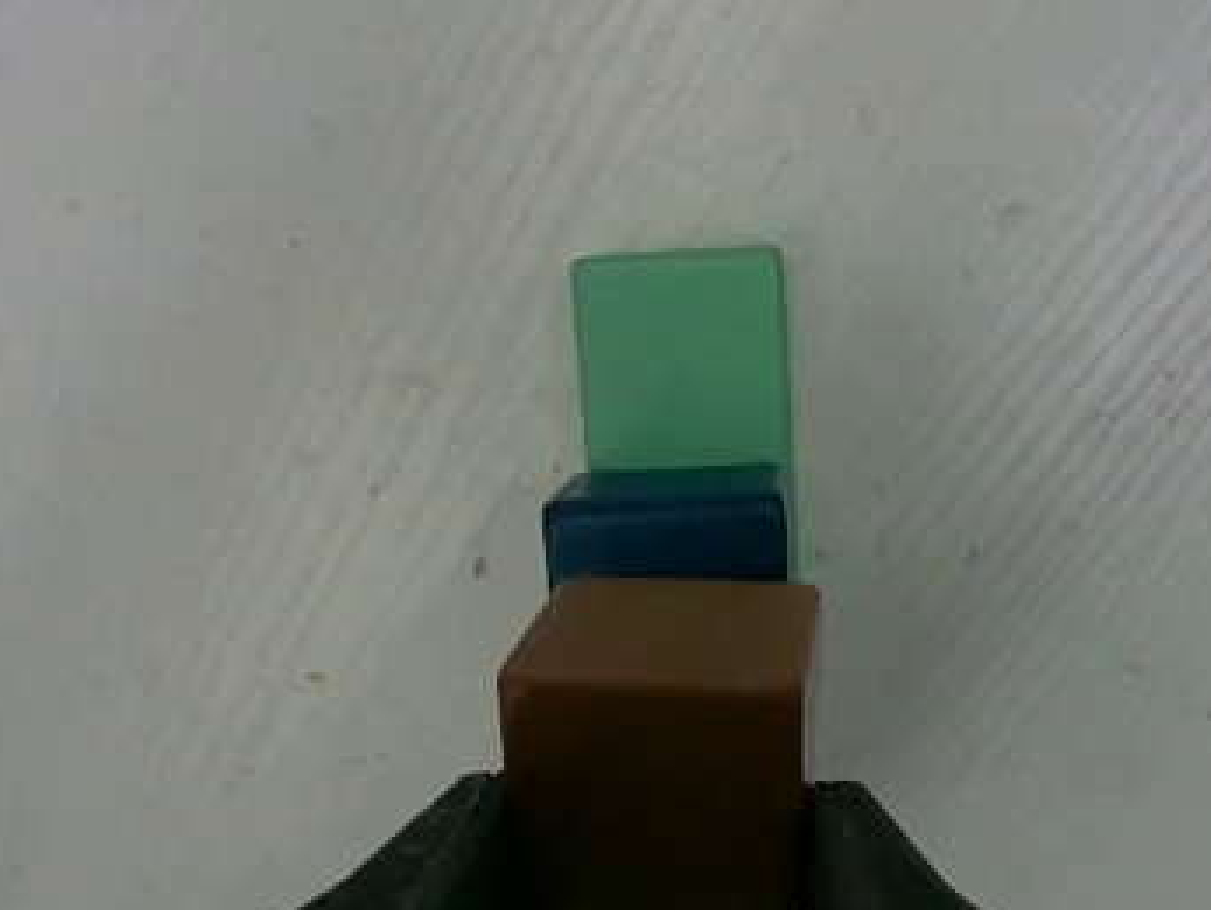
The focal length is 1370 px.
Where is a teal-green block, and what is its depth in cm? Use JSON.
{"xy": [684, 327], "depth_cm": 19.4}
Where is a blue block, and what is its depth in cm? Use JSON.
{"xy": [715, 519], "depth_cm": 16.5}
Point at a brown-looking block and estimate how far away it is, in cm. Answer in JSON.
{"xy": [652, 694], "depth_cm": 13.3}
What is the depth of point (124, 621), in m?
0.219
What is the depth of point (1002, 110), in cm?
19.5
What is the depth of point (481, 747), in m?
0.223
